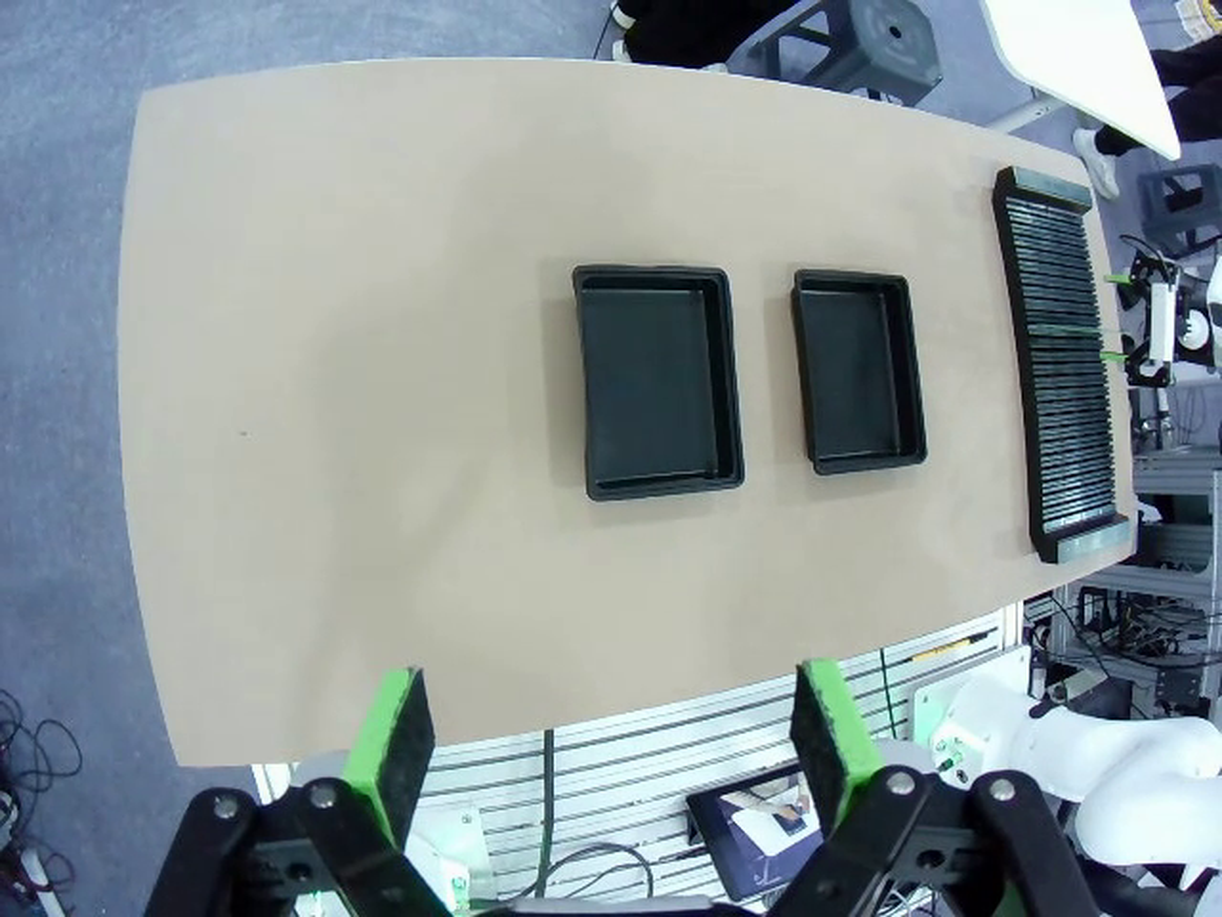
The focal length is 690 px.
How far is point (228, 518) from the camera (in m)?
0.486
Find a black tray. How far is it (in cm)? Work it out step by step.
Pixel: (663, 434)
Edge pixels: (651, 267), (666, 494)
Size in pixels = sqrt((666 - 651)**2 + (494 - 267)**2) = 227 px
Actual size ~ 19.0 cm
Depth = focal length * actual size / size in pixels = 690 * 19.0 / 227 = 57.8 cm
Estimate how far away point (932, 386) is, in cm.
68.1
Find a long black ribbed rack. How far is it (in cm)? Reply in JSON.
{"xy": [1051, 277], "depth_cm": 72.1}
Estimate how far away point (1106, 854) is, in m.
0.514
